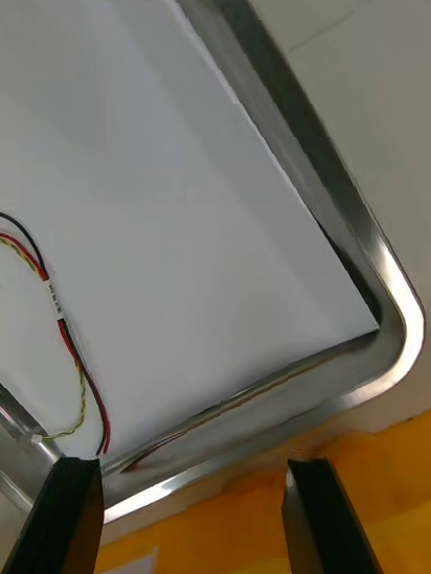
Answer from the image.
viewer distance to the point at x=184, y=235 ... 213 millimetres
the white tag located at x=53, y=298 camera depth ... 227 millimetres
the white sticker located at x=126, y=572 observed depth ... 266 millimetres
